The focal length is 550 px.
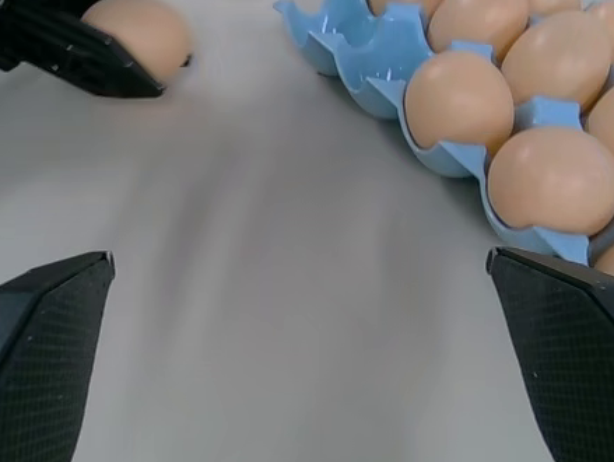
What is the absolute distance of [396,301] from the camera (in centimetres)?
20.2

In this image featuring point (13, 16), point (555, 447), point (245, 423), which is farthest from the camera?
point (13, 16)

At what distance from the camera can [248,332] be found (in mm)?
190

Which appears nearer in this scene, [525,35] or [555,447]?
[555,447]

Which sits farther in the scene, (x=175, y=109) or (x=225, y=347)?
(x=175, y=109)

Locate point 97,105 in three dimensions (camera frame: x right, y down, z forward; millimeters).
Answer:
(-104, -62, 267)

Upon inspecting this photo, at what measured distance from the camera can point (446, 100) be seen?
21.5 centimetres

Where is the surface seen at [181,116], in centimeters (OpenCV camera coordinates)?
(-6.1, -5.5, 26.4)

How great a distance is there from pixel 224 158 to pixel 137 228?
0.171 feet

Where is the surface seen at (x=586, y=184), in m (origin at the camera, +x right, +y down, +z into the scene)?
(0.094, -0.016, 0.192)

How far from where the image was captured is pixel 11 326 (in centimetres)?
6.6

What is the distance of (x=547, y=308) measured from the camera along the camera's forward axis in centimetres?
8.6

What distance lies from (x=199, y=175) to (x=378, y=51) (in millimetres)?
106

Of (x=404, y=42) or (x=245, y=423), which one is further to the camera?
(x=404, y=42)

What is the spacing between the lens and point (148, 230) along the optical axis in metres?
0.22

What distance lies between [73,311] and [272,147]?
17.9 cm

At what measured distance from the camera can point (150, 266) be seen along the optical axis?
0.21 meters

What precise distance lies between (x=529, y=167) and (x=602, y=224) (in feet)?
0.11

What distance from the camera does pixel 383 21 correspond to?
0.27 m

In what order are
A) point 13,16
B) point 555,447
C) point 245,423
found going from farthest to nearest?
point 13,16, point 245,423, point 555,447

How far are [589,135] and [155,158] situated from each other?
180 mm

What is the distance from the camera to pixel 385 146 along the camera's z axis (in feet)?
0.84

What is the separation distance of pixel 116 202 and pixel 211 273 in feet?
0.18
